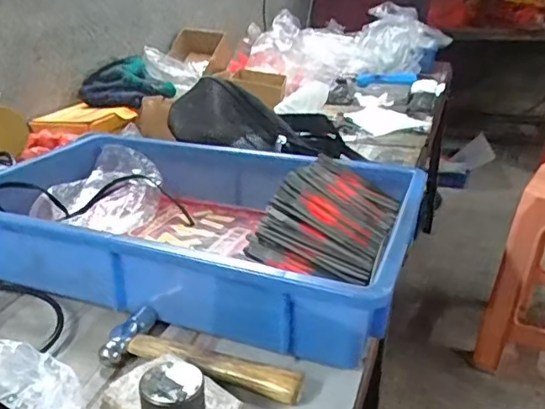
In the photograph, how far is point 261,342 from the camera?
0.442 m

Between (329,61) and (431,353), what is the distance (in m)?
0.819

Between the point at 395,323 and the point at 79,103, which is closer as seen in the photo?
the point at 79,103

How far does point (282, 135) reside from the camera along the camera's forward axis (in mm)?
810

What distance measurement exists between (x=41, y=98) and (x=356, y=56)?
90.1cm

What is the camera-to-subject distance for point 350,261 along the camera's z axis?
483 millimetres

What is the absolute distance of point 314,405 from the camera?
0.387 meters

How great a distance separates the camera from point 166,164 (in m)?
0.716

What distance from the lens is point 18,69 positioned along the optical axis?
876 millimetres

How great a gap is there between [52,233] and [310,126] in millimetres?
547

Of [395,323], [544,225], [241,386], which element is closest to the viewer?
[241,386]

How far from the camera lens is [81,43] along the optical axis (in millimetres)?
1037

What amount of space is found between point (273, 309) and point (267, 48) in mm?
1089

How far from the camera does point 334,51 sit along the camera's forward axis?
1508 mm

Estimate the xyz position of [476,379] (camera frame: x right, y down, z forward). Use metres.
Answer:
(0.502, 0.431, 1.436)

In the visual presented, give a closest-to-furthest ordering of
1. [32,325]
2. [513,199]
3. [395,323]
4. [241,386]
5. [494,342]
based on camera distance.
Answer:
[241,386]
[32,325]
[494,342]
[395,323]
[513,199]

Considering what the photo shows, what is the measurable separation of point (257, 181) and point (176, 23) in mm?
849

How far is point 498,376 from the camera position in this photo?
4.780 ft

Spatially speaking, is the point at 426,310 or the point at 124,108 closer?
the point at 124,108

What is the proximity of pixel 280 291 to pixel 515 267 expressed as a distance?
1162mm

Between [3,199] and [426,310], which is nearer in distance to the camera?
[3,199]

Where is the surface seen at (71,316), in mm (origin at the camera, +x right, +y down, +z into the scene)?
(-175, 97, 479)

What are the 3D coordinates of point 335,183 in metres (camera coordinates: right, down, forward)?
(0.064, -0.022, 0.588)
